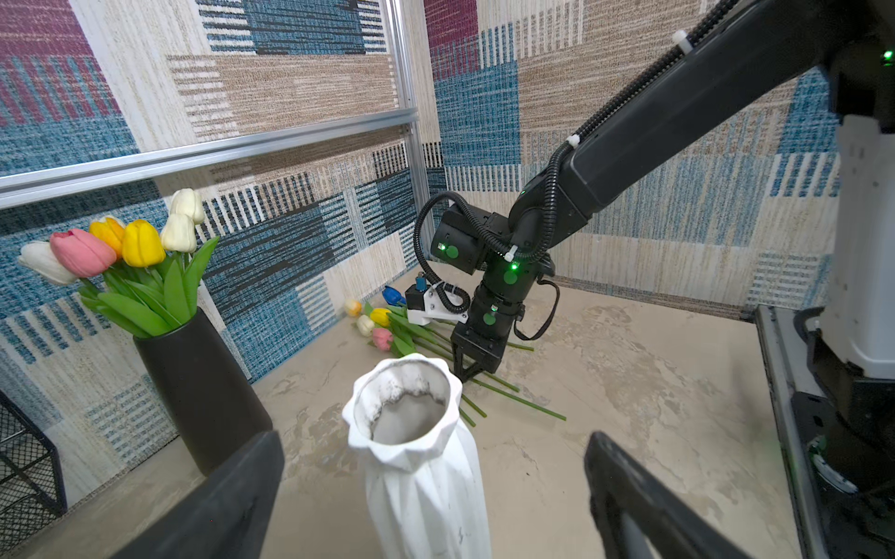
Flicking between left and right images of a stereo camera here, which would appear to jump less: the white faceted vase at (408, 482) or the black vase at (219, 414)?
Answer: The black vase.
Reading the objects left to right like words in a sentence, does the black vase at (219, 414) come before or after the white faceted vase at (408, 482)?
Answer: Before.
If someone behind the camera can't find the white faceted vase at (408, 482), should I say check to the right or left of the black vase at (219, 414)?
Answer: Right.
